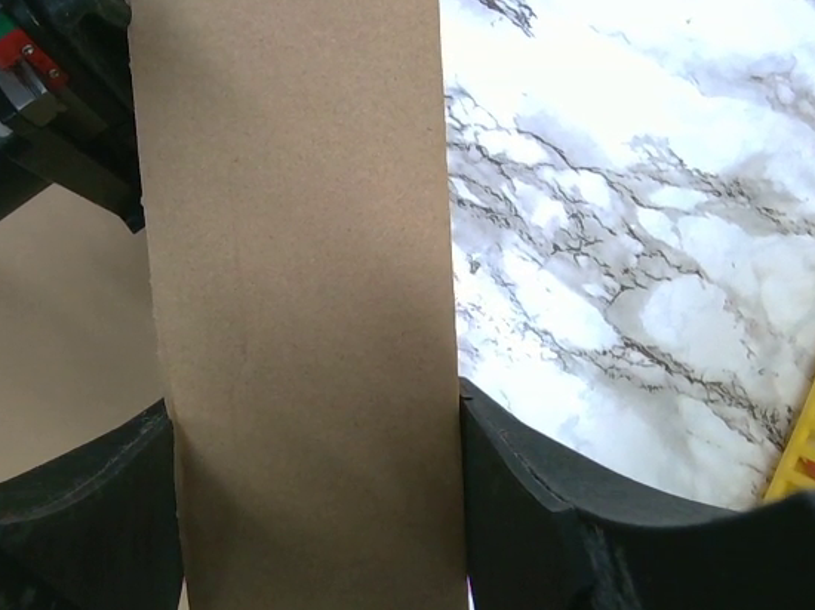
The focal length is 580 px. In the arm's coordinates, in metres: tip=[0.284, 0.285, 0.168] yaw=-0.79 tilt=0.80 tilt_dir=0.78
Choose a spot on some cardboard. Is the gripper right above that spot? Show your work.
Cardboard: pixel (291, 95)
Going straight down, the gripper lands at: (325, 390)
Gap right in the image ≈ -0.004 m
Gap up in the image ≈ 0.063 m
Image right, in the arm's axes = (cos(yaw), sin(yaw)) = (cos(-0.79), sin(-0.79)) = (0.704, -0.710)
Image up, in the arm's axes = (-sin(yaw), cos(yaw)) = (0.710, 0.704)
Move = gap right × image right + gap up × image up = -0.004 × (0.704, -0.710) + 0.063 × (0.710, 0.704) = (0.042, 0.047) m
New position = tip + move = (0.284, 0.285) + (0.042, 0.047) = (0.326, 0.332) m
Length of the move = √(0.042² + 0.047²) = 0.063 m
Lined up (within 0.02 m)? 0.063 ≥ 0.02, so no
